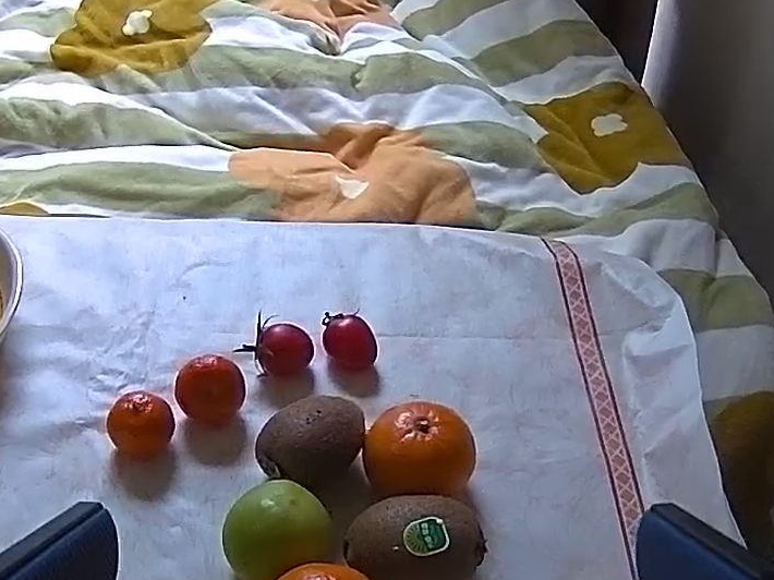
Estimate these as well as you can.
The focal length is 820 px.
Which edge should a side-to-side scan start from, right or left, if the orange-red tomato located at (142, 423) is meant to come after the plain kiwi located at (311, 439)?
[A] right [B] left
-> A
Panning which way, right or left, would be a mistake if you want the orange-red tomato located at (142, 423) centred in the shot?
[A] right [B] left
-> A
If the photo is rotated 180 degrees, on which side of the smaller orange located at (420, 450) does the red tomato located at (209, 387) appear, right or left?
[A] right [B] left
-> A
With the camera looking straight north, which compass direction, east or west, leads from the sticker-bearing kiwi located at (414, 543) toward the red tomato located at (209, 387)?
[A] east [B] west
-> B
